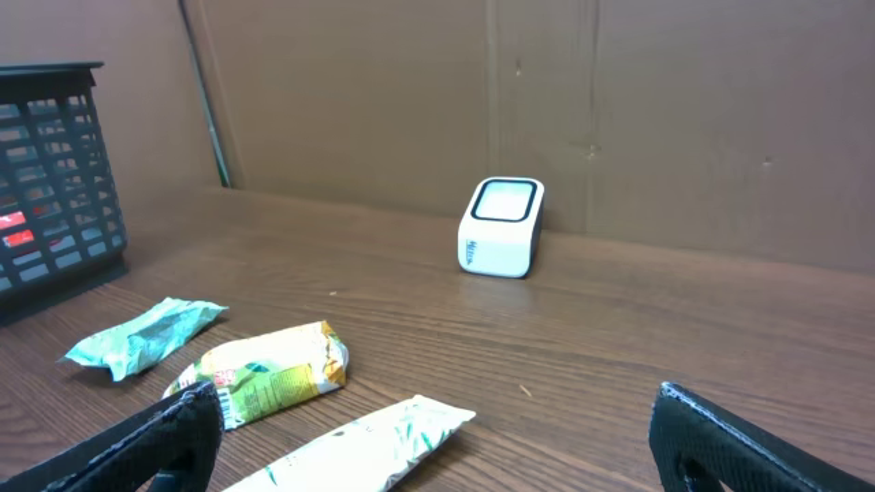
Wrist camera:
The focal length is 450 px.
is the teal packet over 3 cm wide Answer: Yes
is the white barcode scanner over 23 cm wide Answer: No
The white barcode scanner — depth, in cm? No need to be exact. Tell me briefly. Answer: I'd say 52 cm.
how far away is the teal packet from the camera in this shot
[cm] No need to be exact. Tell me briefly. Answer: About 41 cm from the camera.
